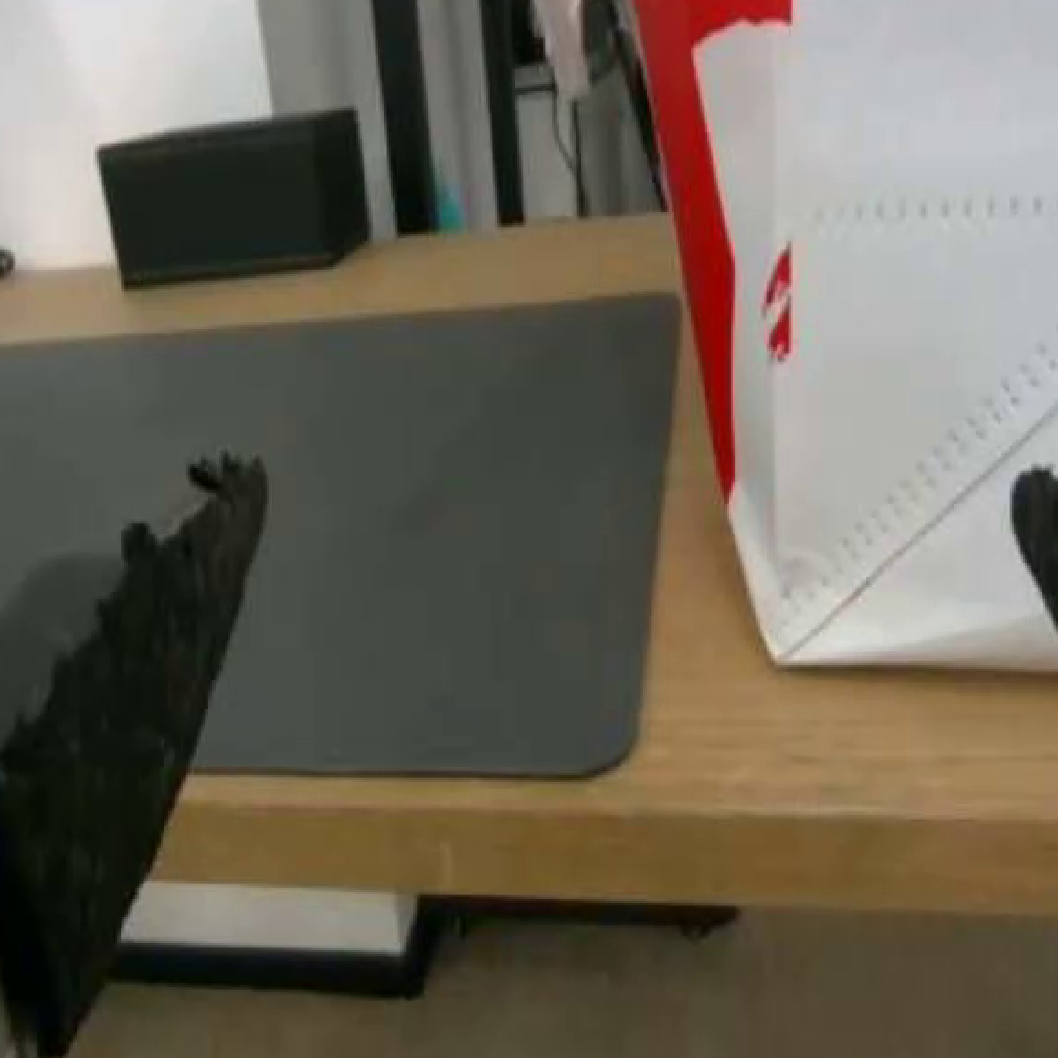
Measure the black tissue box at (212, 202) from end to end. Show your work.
Actual span ≈ 22.4 cm
Edge pixels: (110, 216), (362, 183)
Span in pixels = sqrt((362 - 110)^2 + (216 - 183)^2) = 254 px
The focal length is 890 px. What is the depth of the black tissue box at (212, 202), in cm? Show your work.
Depth = focal length * actual span / span in pixels = 890 * 22.4 / 254 = 78.5 cm
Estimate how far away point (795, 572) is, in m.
0.25
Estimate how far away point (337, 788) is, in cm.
24.9
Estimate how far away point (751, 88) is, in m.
0.23
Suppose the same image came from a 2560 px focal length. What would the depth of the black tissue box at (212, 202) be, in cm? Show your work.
Depth = focal length * actual span / span in pixels = 2560 * 22.4 / 254 = 225.8 cm
